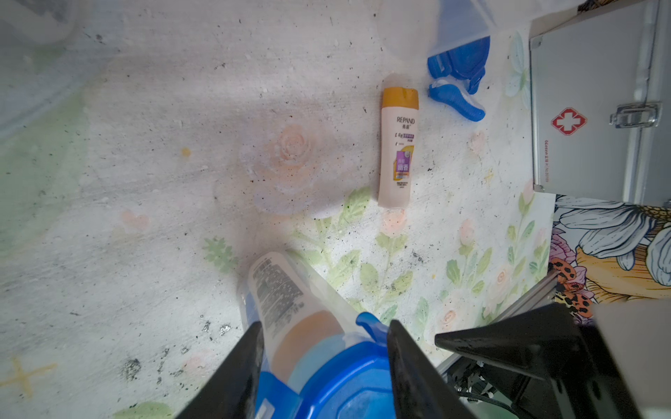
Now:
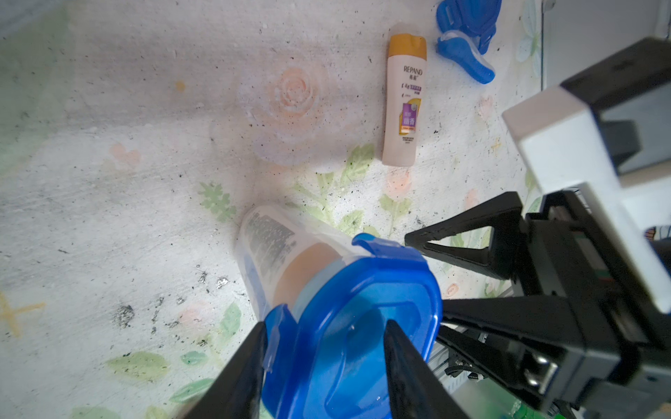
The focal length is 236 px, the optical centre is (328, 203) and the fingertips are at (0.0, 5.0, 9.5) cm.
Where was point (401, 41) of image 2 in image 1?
[393, 94]
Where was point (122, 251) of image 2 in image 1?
[130, 309]
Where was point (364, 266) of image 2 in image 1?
[365, 351]
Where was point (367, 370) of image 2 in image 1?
out of view
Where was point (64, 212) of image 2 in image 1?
[76, 277]
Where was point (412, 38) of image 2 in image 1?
[404, 91]
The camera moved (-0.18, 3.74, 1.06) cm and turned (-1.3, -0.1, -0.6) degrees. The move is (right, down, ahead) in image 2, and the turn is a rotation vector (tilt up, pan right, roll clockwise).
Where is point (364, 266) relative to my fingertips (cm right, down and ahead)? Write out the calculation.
Match in image 1: (365, 351)
Lens distortion: small
With the camera's turn undone = (365, 351) rotated by (1.3, 0.1, 0.6) degrees = (363, 344)
Disparity in y = 344 - 266 = 78 px
Pixels from centre = 344 - 203 = 141 px
Depth = (focal length · move down - pixels from centre · move ahead) / disparity = (236 · 3.74 - 141 · 1.06) / 78 = (882.64 - 149.46) / 78 = 733.18 / 78 = 9.4 cm
Right of the camera = (x - centre x) · depth / focal length = (364 - 328) · 9.4 / 236 = 1.4 cm
Down from the camera = (y - centre y) · depth / focal length = (266 - 203) · 9.4 / 236 = 2.5 cm
Offset = (right, down, depth) - fingertips = (1.4, 2.5, 9.4) - (0.0, 5.0, 9.5) = (1.4, -2.5, -0.1) cm
Is that point where the fingertips would close? no
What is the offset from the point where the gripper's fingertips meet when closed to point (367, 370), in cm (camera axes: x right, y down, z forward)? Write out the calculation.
Match in image 1: out of view, so can't triangulate
Depth ≈ 10.3 cm
Right of the camera ≈ 1.7 cm
Down from the camera ≈ 6.9 cm
Offset = (right, down, depth) - fingertips = (1.7, 6.9, 10.3) - (0.0, 5.0, 9.5) = (1.7, 1.9, 0.8) cm
Is that point where the fingertips would close? no
